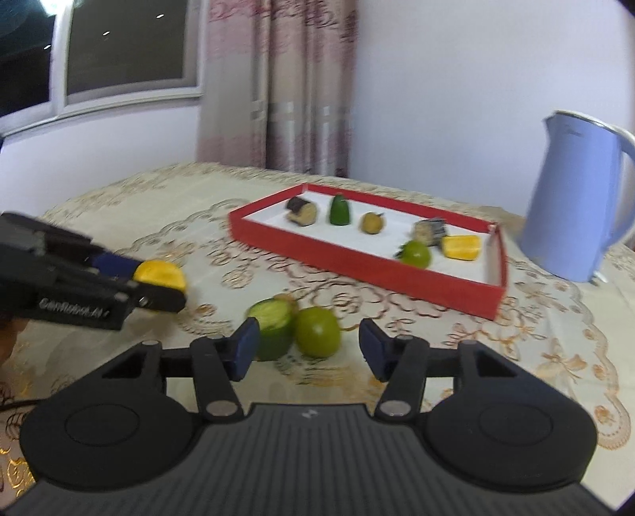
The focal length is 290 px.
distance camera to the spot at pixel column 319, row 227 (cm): 39.8
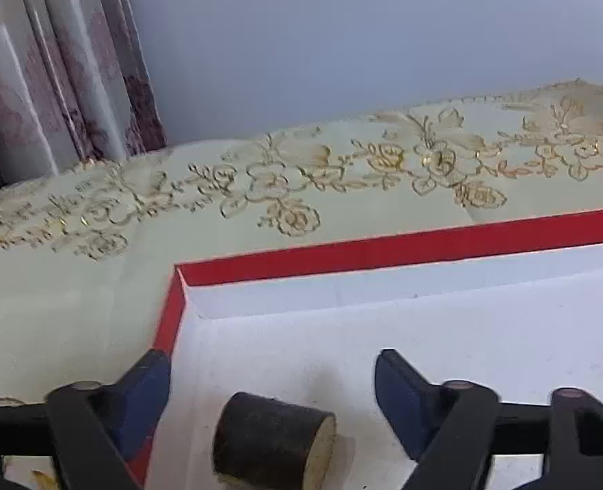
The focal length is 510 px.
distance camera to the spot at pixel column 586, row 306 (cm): 21.7
